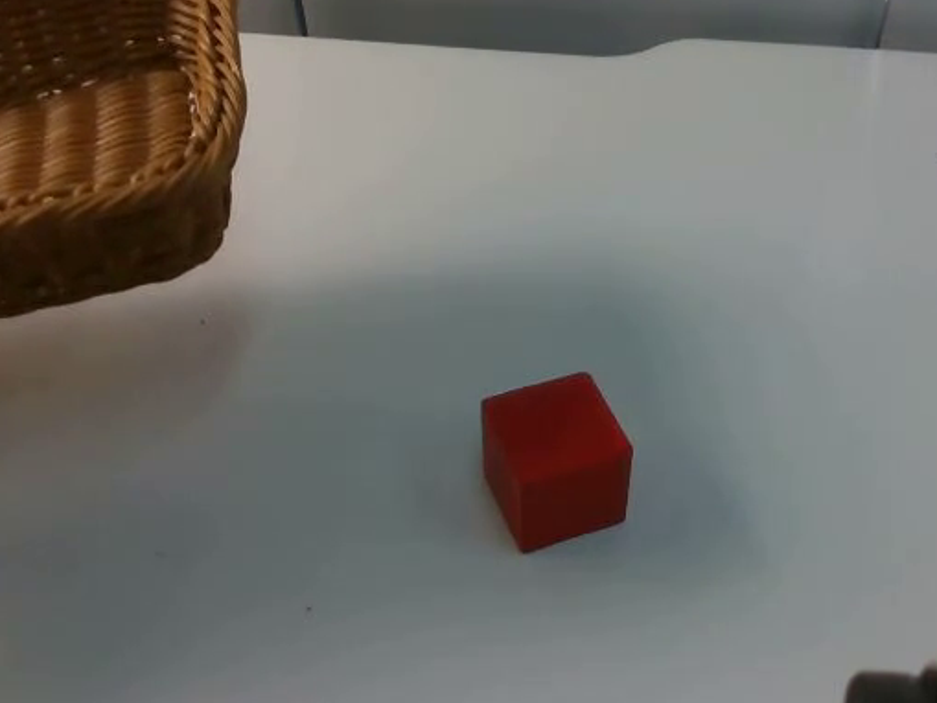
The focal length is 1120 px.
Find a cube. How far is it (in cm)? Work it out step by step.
Position in the image: (553, 457)
Endpoints: (534, 386), (582, 535)
Span in the image = sqrt((582 - 534)^2 + (535 - 386)^2) = 157 px
True span ≈ 6.7 cm
Distance = focal length * true span / span in the image = 1120 * 6.7 / 157 = 47.8 cm
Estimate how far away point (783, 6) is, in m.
0.752
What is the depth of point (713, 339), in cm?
56.2
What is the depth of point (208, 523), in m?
0.494
